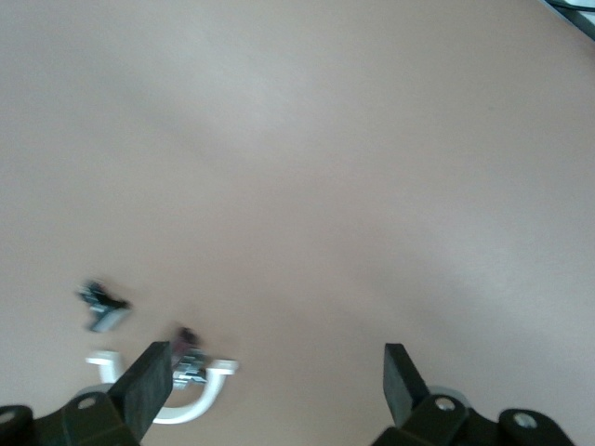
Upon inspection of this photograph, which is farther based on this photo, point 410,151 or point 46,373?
point 46,373

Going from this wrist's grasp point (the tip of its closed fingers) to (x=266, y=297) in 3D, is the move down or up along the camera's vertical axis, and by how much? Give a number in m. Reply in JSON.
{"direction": "down", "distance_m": 0.031}

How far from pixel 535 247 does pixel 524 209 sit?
0.049m

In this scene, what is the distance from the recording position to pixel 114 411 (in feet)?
0.329

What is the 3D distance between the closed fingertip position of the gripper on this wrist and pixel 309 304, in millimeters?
311

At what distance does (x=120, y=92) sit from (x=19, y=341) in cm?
38.9

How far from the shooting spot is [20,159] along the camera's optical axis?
479mm

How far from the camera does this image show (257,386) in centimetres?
49.6

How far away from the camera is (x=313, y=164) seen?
0.444m

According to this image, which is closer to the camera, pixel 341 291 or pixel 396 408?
pixel 396 408

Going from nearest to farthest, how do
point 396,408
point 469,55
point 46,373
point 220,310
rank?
point 396,408 < point 469,55 < point 220,310 < point 46,373

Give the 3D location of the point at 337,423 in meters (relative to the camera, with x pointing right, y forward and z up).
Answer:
(0.050, 0.494, -0.271)

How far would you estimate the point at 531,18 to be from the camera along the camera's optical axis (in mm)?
397

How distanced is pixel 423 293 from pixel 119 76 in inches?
18.56

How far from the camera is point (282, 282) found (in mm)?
471

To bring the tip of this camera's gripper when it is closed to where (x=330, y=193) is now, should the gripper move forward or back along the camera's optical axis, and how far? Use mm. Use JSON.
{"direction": "forward", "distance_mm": 283}

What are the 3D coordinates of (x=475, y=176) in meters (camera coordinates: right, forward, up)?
(0.209, 0.428, 0.061)

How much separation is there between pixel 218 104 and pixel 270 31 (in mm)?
106

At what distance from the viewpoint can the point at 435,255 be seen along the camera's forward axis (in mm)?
447

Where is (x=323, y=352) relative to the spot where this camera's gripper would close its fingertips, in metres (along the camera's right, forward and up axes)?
(0.042, 0.316, -0.106)

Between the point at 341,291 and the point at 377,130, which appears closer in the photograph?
the point at 377,130

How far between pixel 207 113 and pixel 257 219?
0.146 meters

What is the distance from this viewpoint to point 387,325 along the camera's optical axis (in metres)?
0.466

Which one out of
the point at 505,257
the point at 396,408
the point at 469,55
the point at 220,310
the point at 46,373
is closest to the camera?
the point at 396,408

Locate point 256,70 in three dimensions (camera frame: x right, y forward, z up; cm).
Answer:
(-5.4, 43.3, 18.9)

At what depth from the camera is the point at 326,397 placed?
19.27 inches

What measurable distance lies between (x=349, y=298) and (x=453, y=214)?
6.55 inches
